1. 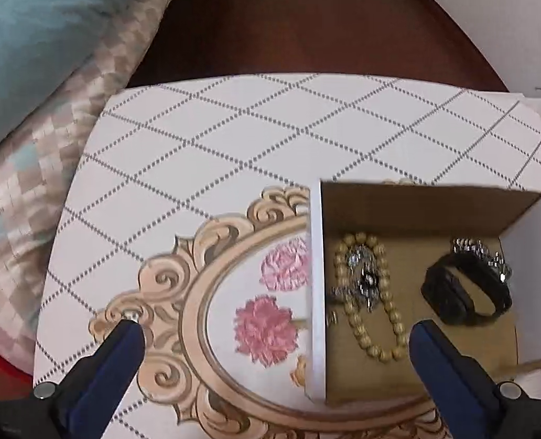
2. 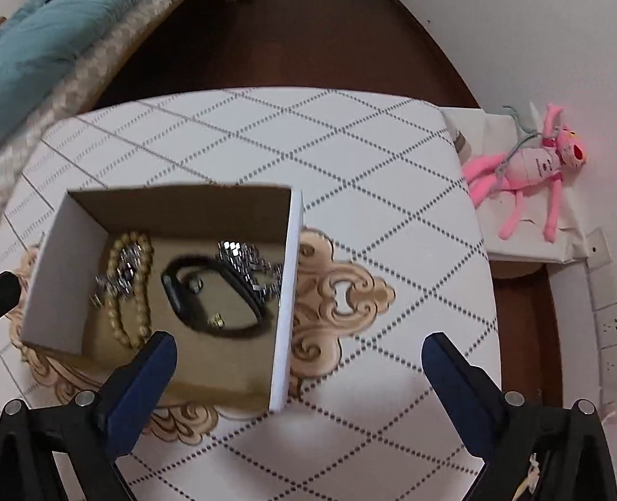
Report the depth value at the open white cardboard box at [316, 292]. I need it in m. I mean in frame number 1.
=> 0.151
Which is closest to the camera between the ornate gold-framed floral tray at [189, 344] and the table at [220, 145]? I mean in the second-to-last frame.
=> ornate gold-framed floral tray
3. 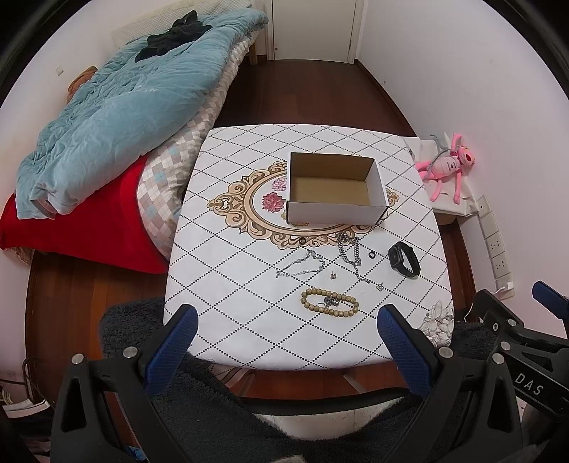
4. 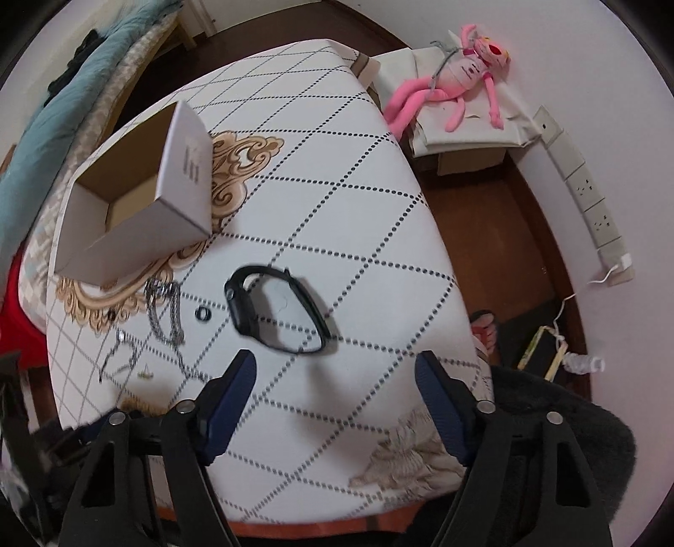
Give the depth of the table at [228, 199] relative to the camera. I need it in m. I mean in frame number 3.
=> 0.436
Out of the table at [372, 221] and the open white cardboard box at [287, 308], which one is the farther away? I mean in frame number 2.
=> table
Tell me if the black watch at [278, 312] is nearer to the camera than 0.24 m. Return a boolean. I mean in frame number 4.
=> true
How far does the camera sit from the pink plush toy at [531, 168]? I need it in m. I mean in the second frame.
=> 0.516
